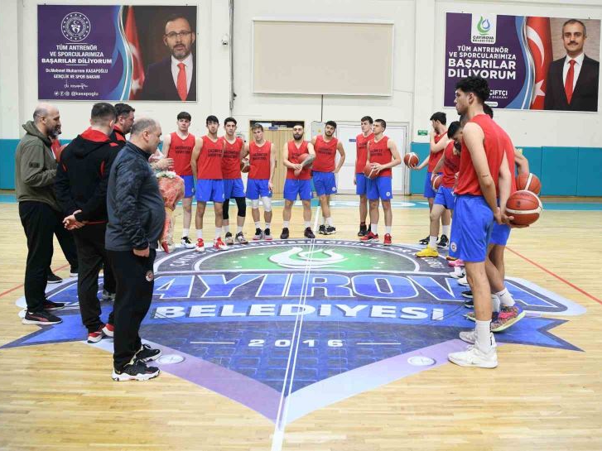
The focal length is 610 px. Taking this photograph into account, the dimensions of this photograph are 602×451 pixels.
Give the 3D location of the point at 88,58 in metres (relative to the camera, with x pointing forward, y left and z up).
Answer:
(18.76, 6.61, 5.19)

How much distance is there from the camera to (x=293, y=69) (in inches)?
741

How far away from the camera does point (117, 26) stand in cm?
1863

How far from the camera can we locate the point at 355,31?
18.7m

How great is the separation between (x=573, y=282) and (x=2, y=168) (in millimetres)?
17633

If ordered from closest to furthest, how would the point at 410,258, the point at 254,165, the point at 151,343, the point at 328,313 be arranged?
1. the point at 151,343
2. the point at 328,313
3. the point at 410,258
4. the point at 254,165

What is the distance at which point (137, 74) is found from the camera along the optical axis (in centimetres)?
1867

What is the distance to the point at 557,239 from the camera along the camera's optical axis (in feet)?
35.7

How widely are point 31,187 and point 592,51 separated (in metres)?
18.7

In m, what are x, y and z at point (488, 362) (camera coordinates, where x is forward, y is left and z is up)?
(4.38, -1.35, -0.99)

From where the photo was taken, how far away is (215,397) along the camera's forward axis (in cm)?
376

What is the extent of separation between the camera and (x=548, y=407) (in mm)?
3689

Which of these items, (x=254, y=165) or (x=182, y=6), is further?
(x=182, y=6)

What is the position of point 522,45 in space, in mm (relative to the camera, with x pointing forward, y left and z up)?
(18947, -6880, 5618)

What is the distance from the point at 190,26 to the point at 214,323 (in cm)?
1526

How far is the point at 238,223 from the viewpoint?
32.2ft

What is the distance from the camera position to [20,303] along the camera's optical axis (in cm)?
606

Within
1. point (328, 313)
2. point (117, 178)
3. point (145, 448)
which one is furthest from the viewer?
point (328, 313)

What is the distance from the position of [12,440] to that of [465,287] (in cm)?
497

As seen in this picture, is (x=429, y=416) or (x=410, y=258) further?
(x=410, y=258)

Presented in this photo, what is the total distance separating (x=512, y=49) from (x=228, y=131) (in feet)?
42.3

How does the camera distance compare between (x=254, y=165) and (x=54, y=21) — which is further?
(x=54, y=21)

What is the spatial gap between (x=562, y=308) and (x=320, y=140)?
6.02m
